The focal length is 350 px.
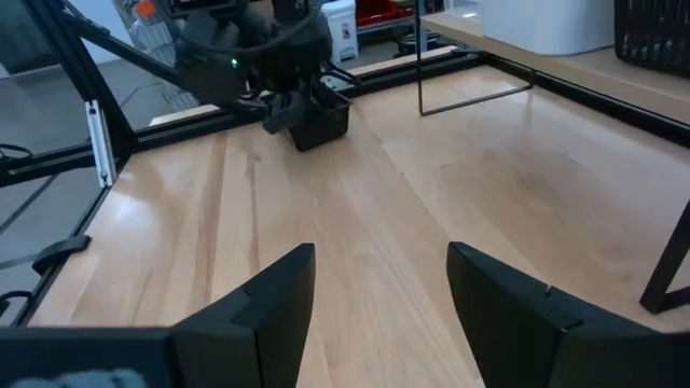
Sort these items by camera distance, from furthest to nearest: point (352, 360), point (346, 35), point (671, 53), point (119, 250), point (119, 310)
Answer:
point (346, 35), point (119, 250), point (119, 310), point (352, 360), point (671, 53)

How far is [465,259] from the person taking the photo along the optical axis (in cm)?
9.2

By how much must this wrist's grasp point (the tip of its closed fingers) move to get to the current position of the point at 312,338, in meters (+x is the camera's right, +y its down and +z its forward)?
(-0.037, 0.093, 0.164)

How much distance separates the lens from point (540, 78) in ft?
1.897

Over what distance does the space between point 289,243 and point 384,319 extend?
0.449ft

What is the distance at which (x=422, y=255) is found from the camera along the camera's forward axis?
0.324 metres

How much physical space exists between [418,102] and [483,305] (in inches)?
20.45

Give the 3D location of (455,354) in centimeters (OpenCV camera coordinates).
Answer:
(7.7, 11.1, 24.5)

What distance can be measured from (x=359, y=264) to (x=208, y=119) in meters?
0.486

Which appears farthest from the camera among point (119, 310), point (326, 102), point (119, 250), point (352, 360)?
point (326, 102)

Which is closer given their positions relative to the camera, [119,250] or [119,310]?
[119,310]

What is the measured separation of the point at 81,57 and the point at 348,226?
511mm

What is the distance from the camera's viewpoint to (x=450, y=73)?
2.278ft

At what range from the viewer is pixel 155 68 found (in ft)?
1.889

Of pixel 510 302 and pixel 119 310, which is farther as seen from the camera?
pixel 119 310

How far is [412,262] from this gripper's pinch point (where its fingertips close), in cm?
22.0

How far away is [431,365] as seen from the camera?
0.792 feet

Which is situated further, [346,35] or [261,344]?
[346,35]

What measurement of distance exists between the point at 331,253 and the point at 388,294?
0.250ft

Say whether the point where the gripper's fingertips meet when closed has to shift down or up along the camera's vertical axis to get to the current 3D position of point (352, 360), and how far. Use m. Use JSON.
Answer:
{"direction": "down", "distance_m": 0.101}

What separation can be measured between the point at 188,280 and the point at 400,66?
578 millimetres

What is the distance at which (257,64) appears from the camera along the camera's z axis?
396 mm

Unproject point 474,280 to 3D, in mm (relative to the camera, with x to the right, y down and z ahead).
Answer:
(32, 21, 87)

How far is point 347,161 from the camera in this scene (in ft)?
1.596

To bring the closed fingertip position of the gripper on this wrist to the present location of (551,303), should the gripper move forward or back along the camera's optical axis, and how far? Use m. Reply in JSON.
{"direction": "back", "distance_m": 0.043}

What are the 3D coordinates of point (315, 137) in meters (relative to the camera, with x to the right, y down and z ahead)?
(-0.047, -0.089, 0.530)

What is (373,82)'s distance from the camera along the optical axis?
67.9 centimetres
